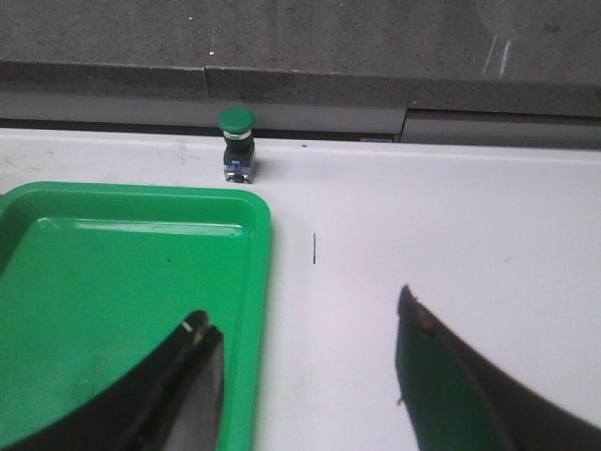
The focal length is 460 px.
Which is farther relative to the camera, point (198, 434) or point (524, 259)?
point (524, 259)

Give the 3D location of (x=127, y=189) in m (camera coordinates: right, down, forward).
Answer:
(-0.167, -0.025, 0.456)

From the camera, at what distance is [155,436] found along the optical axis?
2.80 inches

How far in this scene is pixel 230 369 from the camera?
14.25 inches

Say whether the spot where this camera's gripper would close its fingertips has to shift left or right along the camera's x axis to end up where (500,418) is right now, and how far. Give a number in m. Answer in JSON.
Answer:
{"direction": "right", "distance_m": 0.026}

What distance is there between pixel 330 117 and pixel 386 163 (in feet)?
0.282

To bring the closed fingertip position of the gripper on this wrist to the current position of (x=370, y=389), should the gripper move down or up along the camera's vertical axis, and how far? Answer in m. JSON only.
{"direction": "down", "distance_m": 0.104}

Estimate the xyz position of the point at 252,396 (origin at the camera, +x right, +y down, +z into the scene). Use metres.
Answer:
(-0.032, 0.127, 0.324)

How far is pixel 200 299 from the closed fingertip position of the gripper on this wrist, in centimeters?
30.8

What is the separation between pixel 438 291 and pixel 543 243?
0.130m

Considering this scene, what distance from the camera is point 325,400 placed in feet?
1.160

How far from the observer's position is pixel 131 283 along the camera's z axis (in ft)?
1.370

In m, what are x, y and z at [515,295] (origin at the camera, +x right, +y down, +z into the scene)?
(0.197, 0.073, 0.423)

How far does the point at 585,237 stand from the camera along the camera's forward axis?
47.2cm

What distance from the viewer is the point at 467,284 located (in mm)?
430

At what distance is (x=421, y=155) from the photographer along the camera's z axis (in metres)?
0.551

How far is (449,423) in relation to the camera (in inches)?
3.13

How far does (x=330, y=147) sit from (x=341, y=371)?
0.914 feet

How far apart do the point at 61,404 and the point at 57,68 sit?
1.114 ft

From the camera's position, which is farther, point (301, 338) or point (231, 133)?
point (231, 133)

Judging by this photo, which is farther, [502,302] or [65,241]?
[65,241]

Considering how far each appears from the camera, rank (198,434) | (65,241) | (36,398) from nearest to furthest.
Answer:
(198,434) < (36,398) < (65,241)

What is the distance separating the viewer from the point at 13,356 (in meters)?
0.368

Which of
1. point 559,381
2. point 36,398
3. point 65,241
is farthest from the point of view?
point 65,241

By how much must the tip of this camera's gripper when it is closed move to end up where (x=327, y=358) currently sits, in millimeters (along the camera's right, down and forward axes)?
(21, 85, 260)

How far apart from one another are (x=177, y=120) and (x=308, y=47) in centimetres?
17.7

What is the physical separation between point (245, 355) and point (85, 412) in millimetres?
284
